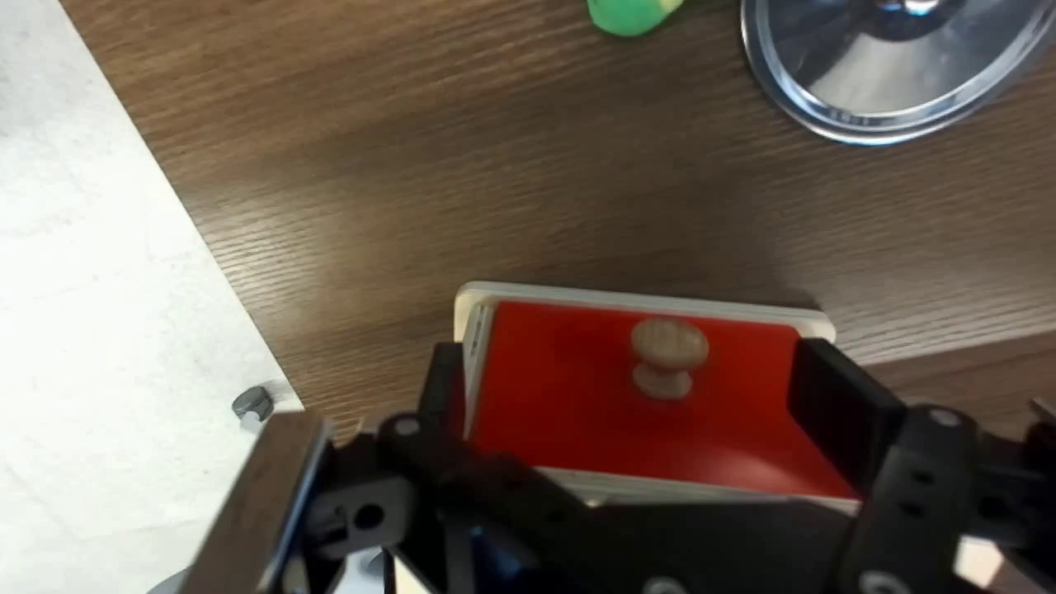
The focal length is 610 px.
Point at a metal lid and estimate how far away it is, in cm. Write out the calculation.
Position in the image: (891, 71)
Edges: (752, 73), (1020, 73)
Apparent size = 1020 - 752 = 268 px
True size ≈ 8.2 cm
Distance from the camera = focal length · true size / apparent size = 610 · 8.2 / 268 = 18.7 cm
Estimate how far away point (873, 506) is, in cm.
8.5
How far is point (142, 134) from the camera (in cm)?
22.9
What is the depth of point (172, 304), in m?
1.100
